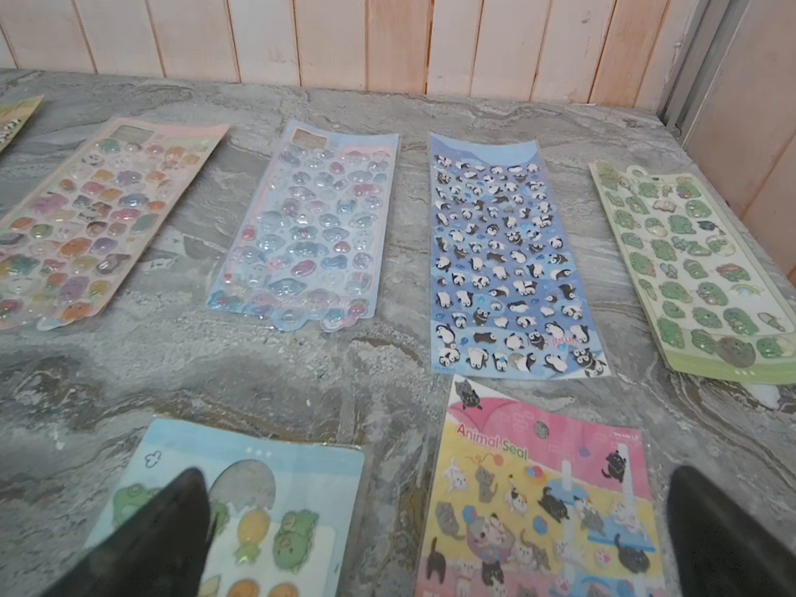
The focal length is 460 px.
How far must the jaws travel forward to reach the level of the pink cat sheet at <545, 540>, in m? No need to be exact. Roughly 0.06 metres
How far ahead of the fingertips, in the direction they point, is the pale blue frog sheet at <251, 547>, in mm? Roughly 48 millimetres
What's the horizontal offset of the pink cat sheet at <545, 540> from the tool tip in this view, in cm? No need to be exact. 4 centimetres right
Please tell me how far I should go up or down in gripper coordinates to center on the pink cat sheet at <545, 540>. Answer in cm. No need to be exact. 10 centimetres down
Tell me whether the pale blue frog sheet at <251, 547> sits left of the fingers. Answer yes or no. Yes
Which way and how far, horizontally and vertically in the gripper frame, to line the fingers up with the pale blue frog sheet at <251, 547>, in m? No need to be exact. 0.08 metres left, 0.10 metres down
